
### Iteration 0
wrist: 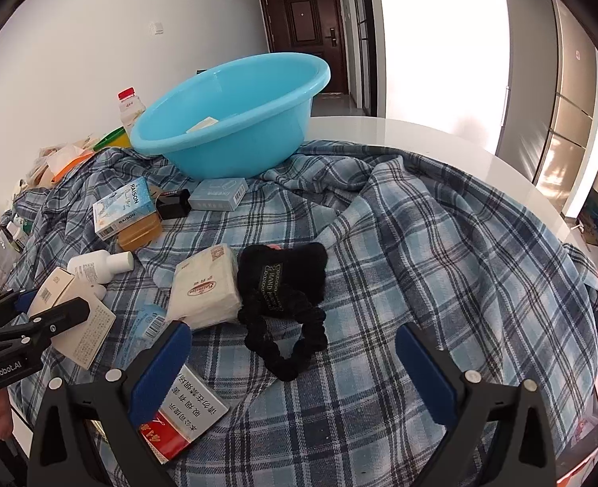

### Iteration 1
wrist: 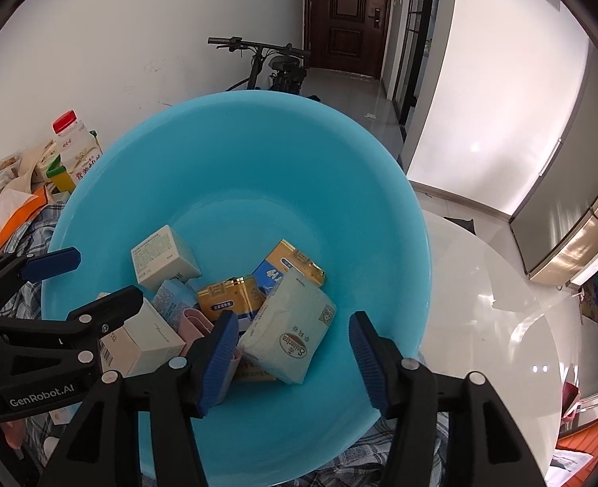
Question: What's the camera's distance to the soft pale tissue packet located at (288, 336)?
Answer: 6.4 in

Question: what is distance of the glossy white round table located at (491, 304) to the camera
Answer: 10.0 in

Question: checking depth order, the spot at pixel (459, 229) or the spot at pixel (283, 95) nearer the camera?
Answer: the spot at pixel (283, 95)

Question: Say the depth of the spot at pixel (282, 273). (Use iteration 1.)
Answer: 8.6 in

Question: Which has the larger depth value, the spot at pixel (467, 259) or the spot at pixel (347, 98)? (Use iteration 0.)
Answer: the spot at pixel (347, 98)

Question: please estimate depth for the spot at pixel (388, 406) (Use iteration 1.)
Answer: 2.3 in

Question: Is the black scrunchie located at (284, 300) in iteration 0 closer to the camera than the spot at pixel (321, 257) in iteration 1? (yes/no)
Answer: yes

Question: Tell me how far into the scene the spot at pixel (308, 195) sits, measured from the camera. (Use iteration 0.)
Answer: 11.1 in

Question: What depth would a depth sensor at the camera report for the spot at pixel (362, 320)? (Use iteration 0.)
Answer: 6.8 in

